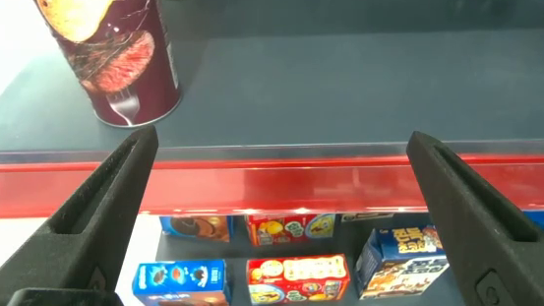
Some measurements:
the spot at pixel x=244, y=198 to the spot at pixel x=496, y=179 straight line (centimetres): 16.4
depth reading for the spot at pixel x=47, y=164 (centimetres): 20.9
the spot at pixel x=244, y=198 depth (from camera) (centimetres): 21.6
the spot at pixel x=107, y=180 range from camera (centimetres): 9.6
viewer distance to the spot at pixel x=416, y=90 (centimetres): 24.8
